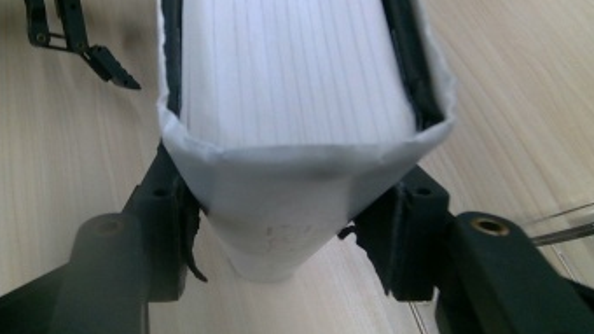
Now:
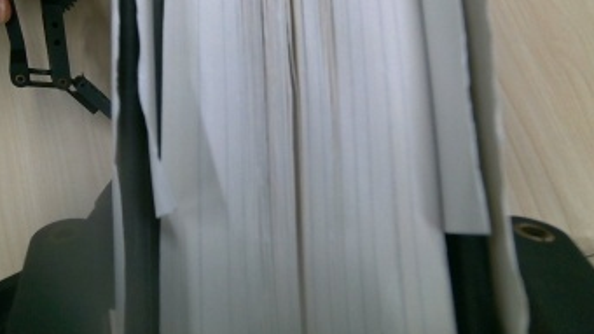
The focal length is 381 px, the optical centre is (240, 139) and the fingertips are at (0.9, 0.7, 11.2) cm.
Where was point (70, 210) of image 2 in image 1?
[82, 208]
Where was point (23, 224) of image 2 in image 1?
[34, 223]
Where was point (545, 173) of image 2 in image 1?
[523, 147]
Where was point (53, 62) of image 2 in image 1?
[70, 26]
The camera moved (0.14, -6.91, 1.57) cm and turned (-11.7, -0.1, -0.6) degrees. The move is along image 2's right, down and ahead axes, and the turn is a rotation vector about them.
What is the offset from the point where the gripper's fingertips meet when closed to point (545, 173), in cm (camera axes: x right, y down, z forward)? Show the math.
Match in image 1: (523, 147)
Lens distortion: small
Without the rotation = (523, 147) rotated by (11.7, 0.1, 0.6) degrees = (529, 71)
Shift in y = 71 − 173 = -102 px
Pixels from centre = 71 − 139 = -68 px
Depth = (focal length × move down − pixels from centre × move ahead) ÷ shift = (381 × (-6.91) − (-68) × 1.57) ÷ (-102) = (-2632.71 − (-106.76)) ÷ (-102) = -2525.95 ÷ (-102) = 24.8 cm
Right of the camera ≈ 20.1 cm
Down from the camera ≈ 2.3 cm
Offset = (right, down, depth) − fingertips = (20.1, 2.3, 24.8) − (0.9, 0.7, 11.2) = (19.2, 1.6, 13.6) cm
Between the fingers? no
